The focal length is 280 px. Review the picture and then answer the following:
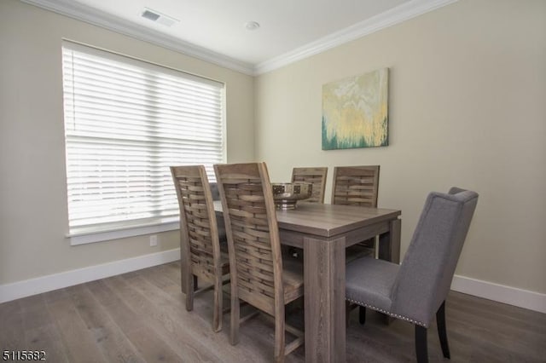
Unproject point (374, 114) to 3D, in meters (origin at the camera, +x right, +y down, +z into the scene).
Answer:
(1.04, -0.69, 2.88)

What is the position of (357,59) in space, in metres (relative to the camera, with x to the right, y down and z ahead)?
(0.92, -1.32, 3.04)

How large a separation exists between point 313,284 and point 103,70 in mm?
2922

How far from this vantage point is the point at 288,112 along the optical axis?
381 cm

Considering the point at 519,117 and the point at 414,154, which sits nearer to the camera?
the point at 519,117

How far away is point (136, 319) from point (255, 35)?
3019 mm

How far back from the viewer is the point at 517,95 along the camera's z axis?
212 centimetres

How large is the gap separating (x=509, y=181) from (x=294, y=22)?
2428 millimetres

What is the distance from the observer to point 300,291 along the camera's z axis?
4.91 ft

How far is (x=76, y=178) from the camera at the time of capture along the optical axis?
106 inches

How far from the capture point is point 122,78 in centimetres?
298

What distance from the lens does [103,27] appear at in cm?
280

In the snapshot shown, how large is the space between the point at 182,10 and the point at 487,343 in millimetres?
3531

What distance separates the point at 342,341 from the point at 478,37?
2530mm

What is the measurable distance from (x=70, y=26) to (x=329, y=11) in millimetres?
2441

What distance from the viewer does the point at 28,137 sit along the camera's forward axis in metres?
2.40

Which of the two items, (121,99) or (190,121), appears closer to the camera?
(121,99)

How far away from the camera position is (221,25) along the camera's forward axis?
2.99 metres

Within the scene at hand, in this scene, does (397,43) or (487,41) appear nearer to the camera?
(487,41)

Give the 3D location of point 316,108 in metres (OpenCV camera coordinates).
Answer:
(0.54, -0.90, 3.46)

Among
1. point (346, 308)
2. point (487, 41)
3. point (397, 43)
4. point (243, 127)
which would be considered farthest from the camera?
point (243, 127)

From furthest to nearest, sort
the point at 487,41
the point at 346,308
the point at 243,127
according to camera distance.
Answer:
the point at 243,127 > the point at 487,41 > the point at 346,308

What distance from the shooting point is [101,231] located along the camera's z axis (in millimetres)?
2797
